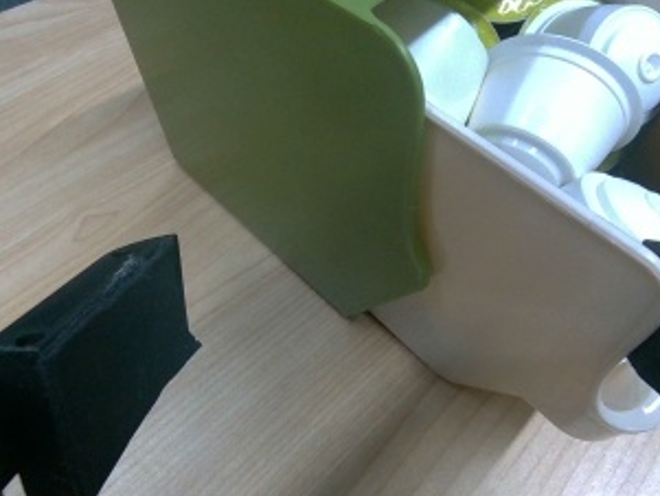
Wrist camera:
Find the depth of the point at (516,455). (Unit: meters)
0.164 m.
What distance separates the point at (272,181) from the camera in meters?
0.161 m.
Estimate, in the real 3D scene, the distance from the point at (272,181) to the point at (652,330). (Unit: meters)
0.118 m.
Nearer to camera: the point at (73,121), or the point at (454,238)?
The point at (454,238).
What's the distance from my viewpoint to the point at (84,367) in meters?
0.067 m.
